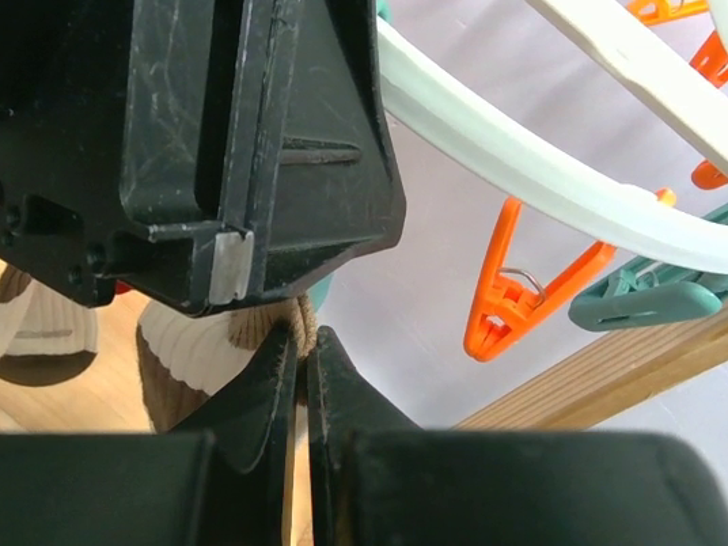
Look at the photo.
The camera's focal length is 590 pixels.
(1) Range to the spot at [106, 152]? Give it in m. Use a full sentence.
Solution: The camera sees the spot at [106, 152] at a depth of 0.066 m.
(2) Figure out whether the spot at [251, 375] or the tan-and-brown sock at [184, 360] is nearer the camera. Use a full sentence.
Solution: When the tan-and-brown sock at [184, 360] and the spot at [251, 375] are compared by distance to the camera, the closer is the spot at [251, 375].
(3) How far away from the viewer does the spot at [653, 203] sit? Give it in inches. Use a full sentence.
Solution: The depth of the spot at [653, 203] is 6.1 in.
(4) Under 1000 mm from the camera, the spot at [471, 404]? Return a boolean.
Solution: True
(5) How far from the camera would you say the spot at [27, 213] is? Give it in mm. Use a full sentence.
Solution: From where the picture was taken, the spot at [27, 213] is about 79 mm away.
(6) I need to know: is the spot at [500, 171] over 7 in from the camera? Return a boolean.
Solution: False
